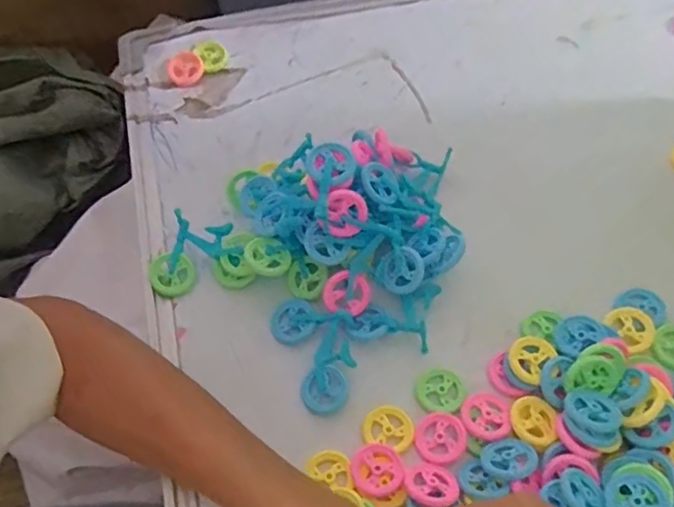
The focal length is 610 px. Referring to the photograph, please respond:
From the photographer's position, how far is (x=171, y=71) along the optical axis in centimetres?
51.7

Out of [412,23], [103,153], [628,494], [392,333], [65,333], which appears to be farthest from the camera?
[103,153]

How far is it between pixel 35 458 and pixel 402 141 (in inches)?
21.56

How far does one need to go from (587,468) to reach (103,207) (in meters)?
0.643

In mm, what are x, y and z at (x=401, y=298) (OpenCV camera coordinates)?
(40, 30, 387)

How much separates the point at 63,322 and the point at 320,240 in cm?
16.0

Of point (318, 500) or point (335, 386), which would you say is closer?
point (318, 500)

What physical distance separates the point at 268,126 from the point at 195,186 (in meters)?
0.082

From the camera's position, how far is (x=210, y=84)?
515 millimetres

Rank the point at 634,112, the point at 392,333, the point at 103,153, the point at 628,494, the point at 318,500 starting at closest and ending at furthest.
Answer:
the point at 318,500, the point at 628,494, the point at 392,333, the point at 634,112, the point at 103,153

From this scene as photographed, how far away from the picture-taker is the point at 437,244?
39.5cm

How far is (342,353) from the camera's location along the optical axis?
14.53 inches

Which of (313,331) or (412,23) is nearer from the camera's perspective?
(313,331)

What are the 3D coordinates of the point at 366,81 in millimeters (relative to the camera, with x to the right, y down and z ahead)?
(23, -139, 520)

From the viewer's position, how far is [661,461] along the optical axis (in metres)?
0.327

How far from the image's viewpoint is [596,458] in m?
0.335

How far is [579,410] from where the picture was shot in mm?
335

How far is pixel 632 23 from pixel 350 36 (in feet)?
0.790

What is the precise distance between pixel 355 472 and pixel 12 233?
72.3 centimetres

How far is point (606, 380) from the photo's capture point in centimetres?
35.1

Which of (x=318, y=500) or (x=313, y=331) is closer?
(x=318, y=500)

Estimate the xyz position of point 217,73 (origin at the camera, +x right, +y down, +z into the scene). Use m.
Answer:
(-0.101, -0.147, 0.520)

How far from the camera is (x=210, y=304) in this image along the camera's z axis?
1.327 ft
